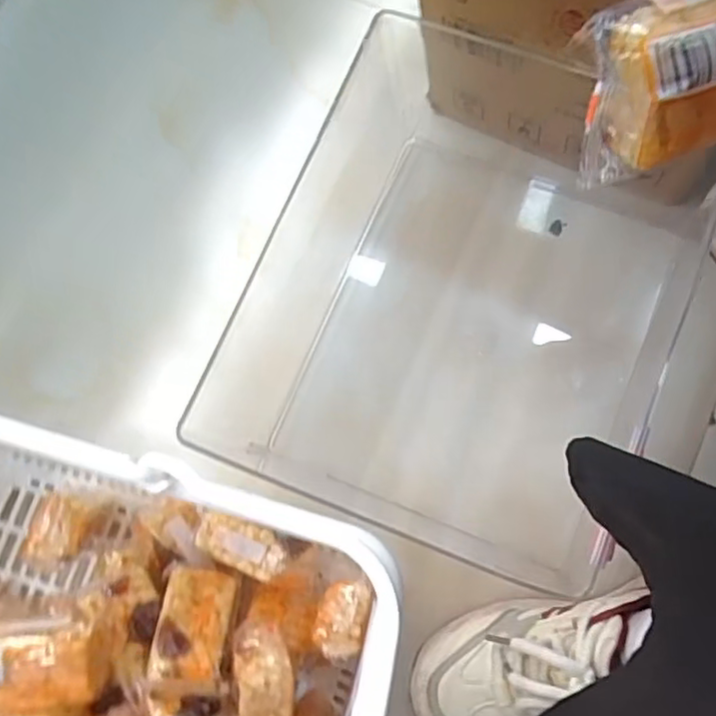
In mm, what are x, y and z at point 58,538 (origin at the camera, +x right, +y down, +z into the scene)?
(-205, 128, 487)

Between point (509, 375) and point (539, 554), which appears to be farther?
point (509, 375)

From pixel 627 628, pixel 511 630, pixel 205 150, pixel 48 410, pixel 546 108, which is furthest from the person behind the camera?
pixel 48 410

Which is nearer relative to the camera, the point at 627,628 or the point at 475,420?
the point at 627,628

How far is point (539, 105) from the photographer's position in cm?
49.3

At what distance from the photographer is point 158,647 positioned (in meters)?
0.422

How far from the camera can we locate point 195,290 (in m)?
0.880

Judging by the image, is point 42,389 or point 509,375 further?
point 42,389

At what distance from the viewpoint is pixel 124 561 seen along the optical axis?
503mm

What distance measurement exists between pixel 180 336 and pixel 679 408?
62.8cm

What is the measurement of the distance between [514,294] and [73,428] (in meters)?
0.578

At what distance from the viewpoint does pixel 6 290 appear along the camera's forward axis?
0.794 m

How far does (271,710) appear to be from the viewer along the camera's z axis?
400 mm

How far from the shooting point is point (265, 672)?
1.300 ft

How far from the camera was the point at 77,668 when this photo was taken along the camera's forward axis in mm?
432

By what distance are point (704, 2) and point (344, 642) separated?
0.398 meters

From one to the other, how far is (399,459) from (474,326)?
0.459 ft

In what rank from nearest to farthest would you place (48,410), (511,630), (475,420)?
(511,630)
(475,420)
(48,410)

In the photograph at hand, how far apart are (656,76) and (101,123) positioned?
0.663 meters

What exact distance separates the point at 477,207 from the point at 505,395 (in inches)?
6.82

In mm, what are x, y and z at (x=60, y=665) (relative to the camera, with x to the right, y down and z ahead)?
(-181, 192, 430)

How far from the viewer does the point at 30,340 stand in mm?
817

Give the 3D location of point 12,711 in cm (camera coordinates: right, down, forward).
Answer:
(-21.1, 22.1, 43.5)
